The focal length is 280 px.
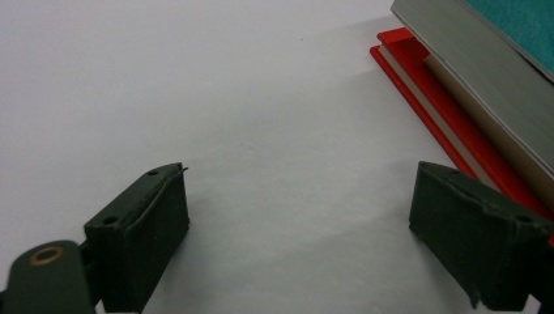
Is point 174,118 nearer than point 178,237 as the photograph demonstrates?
No

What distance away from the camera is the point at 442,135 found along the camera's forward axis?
116mm

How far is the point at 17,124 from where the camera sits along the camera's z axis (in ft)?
0.389

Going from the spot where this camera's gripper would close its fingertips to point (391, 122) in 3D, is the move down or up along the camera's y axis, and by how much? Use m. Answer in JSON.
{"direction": "up", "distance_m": 0.023}

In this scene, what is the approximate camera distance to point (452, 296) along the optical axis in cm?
9.0

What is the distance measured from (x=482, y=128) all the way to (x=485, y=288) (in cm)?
6.8

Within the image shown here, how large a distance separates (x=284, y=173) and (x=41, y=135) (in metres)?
0.102

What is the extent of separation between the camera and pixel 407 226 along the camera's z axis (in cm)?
10.0

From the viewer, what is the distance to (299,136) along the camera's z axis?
0.118 m

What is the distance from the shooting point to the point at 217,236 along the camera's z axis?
0.322 ft

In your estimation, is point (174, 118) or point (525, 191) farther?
point (174, 118)

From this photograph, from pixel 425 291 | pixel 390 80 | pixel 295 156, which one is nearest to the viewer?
pixel 425 291

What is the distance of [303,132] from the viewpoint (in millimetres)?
119

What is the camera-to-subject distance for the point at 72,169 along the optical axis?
0.359 feet

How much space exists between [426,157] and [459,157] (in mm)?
12

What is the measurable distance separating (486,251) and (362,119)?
7.3 cm

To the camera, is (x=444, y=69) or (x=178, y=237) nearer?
(x=178, y=237)

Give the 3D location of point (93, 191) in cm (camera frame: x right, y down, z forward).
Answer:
(-6.9, 1.3, 10.5)

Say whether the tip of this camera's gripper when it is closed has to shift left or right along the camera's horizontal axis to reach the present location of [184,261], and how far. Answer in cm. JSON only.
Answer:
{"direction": "left", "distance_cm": 4.0}

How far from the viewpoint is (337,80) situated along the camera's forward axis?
0.134 m

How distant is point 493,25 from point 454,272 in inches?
2.80

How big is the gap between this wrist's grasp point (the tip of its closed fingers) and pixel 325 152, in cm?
1.4

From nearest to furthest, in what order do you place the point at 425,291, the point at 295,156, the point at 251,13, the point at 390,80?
the point at 425,291, the point at 295,156, the point at 390,80, the point at 251,13

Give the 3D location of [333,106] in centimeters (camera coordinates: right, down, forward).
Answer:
(2.5, -2.2, 12.6)

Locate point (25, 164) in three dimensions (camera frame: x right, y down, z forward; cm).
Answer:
(-9.8, 0.3, 11.0)

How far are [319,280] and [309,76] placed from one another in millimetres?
89

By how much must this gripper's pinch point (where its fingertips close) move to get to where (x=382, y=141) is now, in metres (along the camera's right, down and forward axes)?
(0.034, -0.014, 0.004)
